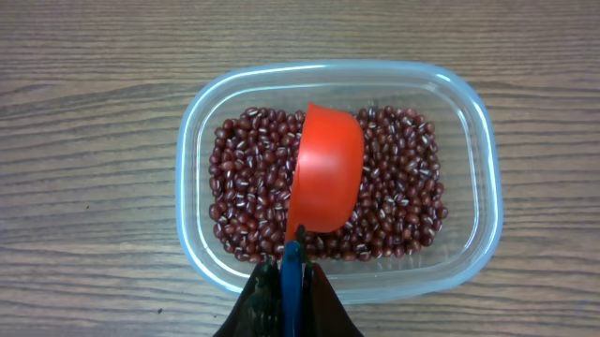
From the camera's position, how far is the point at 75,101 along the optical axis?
0.229 meters

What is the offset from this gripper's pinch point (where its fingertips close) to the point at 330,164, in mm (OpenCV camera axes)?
(15, -36, 42)

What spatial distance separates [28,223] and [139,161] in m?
0.088

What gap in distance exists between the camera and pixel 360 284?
144mm

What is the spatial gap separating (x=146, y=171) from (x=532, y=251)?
0.283 metres

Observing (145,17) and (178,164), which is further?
(145,17)

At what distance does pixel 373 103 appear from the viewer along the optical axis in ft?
0.741

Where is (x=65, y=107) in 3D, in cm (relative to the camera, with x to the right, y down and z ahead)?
(-17.6, -4.6, 22.9)

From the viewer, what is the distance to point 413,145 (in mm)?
187

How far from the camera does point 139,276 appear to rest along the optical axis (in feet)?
0.692

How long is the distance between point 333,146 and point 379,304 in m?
0.132

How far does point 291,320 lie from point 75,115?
241 millimetres

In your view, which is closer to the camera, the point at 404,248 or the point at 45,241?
the point at 404,248

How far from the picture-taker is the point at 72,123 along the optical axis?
0.227 meters

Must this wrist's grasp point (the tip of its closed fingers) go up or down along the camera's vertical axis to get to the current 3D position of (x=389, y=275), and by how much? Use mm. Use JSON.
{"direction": "down", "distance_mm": 18}

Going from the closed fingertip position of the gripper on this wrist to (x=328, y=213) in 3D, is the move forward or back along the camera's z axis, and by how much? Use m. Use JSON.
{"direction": "forward", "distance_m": 0.045}

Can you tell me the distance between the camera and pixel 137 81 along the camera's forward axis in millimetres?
232

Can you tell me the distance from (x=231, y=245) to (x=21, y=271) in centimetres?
16.4

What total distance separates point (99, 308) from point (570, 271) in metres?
0.329

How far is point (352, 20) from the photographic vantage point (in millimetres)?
240

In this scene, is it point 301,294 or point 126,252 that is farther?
point 126,252

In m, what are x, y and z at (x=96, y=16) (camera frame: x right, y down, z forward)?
(-0.160, -0.120, 0.240)

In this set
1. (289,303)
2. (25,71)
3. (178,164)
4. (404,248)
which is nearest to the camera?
(289,303)

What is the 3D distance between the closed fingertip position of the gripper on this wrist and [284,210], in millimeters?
79

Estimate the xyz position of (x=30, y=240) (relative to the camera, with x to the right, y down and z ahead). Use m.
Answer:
(-0.189, 0.052, 0.214)

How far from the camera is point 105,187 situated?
22.0cm

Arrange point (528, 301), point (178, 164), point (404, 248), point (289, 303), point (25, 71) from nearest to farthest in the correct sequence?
point (289, 303) → point (178, 164) → point (404, 248) → point (528, 301) → point (25, 71)
